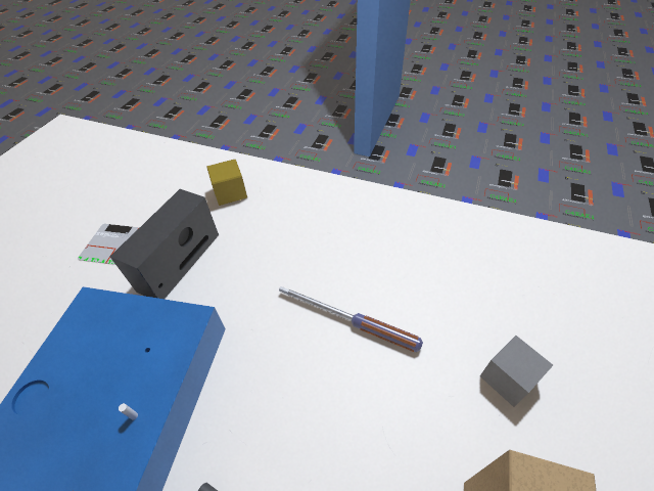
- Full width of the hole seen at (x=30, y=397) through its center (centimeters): 2.5 centimetres
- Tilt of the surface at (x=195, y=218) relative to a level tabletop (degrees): 90 degrees
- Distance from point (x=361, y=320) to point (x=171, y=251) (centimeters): 19.2 centimetres
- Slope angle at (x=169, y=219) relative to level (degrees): 0 degrees
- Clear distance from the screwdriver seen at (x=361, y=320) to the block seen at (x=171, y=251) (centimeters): 10.2 centimetres
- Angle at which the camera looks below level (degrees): 50 degrees
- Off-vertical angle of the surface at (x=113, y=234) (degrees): 90 degrees
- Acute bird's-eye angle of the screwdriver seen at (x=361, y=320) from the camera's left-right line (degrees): 26 degrees
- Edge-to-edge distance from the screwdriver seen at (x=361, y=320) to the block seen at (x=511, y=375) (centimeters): 5.1 centimetres
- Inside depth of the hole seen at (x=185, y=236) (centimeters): 0.5 centimetres
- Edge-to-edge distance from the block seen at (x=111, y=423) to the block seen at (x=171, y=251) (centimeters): 1.6 centimetres
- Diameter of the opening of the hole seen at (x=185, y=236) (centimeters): 2.1 centimetres
